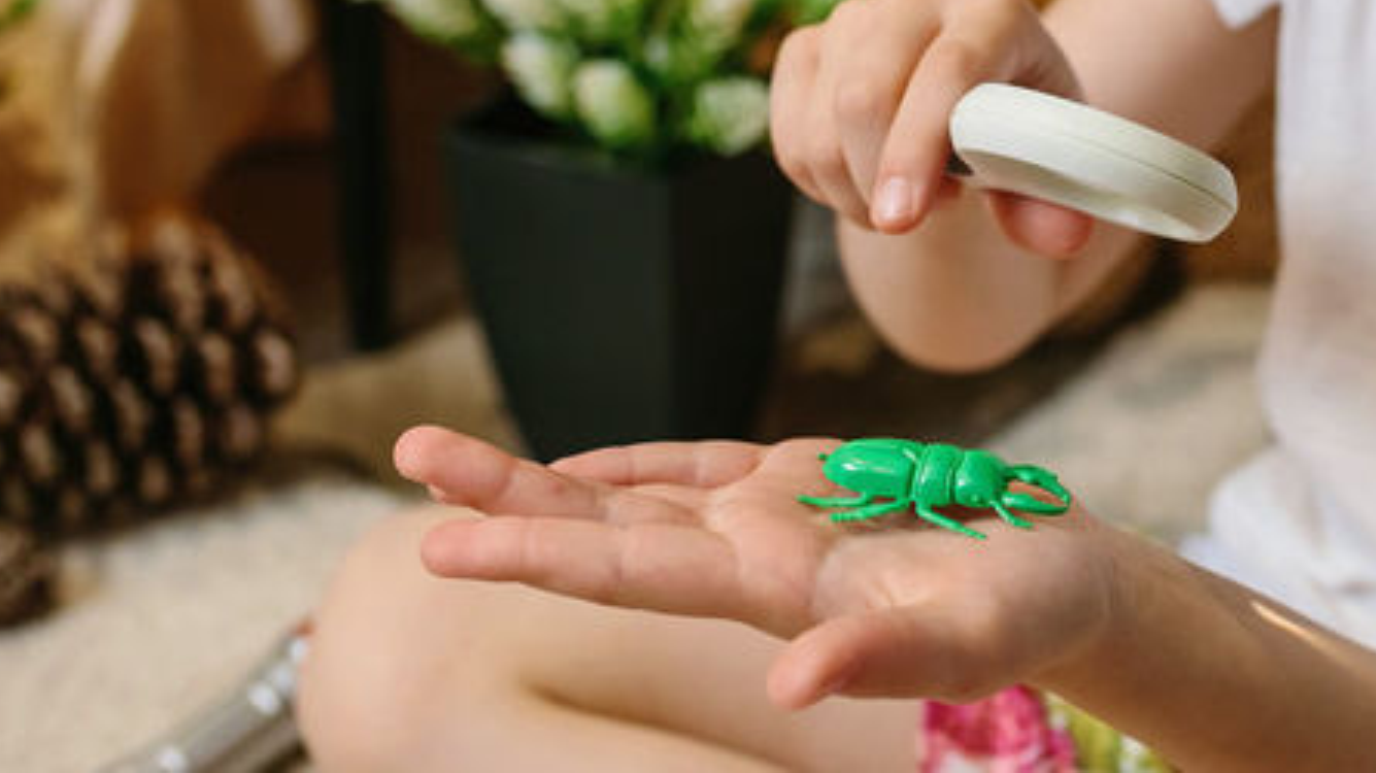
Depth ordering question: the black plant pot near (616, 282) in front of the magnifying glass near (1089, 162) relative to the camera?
No
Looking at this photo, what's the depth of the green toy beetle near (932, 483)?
52.7 centimeters
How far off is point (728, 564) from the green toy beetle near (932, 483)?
5.4 centimeters
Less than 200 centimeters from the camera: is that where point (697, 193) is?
Yes
